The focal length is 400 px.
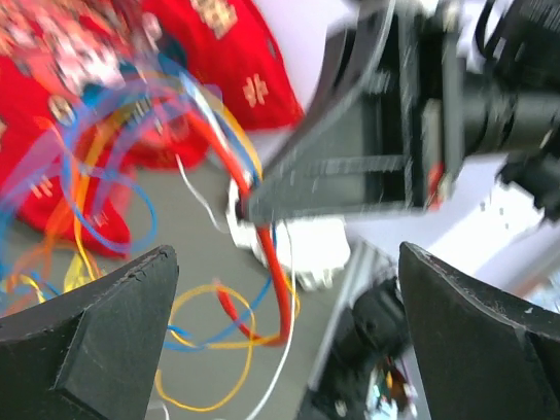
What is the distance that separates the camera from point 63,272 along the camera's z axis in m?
0.484

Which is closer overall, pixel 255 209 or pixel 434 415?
pixel 434 415

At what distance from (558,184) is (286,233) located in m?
0.374

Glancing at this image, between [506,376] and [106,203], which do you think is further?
[106,203]

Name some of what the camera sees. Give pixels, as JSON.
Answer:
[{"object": "red cable", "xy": [273, 265]}]

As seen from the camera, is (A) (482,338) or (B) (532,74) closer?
(A) (482,338)

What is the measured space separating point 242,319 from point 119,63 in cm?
42.9

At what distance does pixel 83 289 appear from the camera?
0.101 metres

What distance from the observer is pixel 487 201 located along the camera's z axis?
0.493 metres

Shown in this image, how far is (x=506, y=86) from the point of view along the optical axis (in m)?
0.222

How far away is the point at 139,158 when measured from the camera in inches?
26.63

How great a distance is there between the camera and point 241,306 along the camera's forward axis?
0.572m

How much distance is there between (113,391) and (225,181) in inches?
27.81

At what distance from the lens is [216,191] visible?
75.3 centimetres

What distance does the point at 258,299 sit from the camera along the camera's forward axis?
1.958 ft

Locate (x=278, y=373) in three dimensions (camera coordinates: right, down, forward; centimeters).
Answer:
(-0.2, 20.8, 51.5)

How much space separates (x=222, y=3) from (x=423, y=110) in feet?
1.897

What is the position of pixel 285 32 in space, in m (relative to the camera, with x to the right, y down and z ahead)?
(0.010, -0.329, 0.737)
